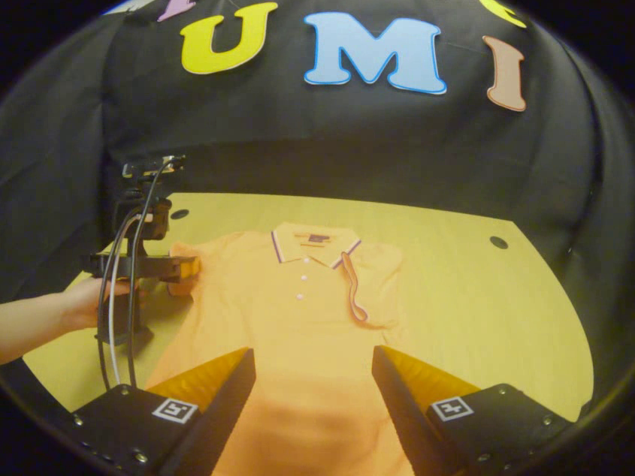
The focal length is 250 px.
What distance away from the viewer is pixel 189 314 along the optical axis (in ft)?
0.986

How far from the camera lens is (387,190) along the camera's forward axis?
0.610 meters

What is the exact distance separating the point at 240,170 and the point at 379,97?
43.4cm

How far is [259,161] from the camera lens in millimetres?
611

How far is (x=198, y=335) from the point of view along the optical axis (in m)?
0.267

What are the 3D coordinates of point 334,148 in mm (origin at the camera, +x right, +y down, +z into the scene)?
(44, -259, 571)

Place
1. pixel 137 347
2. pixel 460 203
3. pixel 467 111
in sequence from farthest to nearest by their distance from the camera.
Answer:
pixel 460 203 > pixel 467 111 > pixel 137 347

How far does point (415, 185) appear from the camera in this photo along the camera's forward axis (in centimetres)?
59.1

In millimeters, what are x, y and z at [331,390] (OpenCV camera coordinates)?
(17, 197, 224)

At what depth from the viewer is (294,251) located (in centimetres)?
43.0

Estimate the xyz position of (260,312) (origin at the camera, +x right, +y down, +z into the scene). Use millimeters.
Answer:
(-80, 118, 315)

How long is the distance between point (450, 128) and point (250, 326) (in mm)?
660

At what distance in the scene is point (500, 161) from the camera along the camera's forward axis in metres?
0.500

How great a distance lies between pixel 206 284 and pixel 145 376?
19.6 cm

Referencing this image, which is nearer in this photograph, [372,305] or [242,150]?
[372,305]

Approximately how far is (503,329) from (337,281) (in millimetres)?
305

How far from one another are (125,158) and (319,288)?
888 millimetres

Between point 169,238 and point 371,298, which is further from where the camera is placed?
point 169,238

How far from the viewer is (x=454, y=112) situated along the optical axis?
462 millimetres

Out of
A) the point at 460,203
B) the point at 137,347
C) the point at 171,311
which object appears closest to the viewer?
the point at 137,347

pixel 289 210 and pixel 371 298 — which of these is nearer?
pixel 371 298

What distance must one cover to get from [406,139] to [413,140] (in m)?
0.020

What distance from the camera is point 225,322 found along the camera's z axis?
0.958 ft
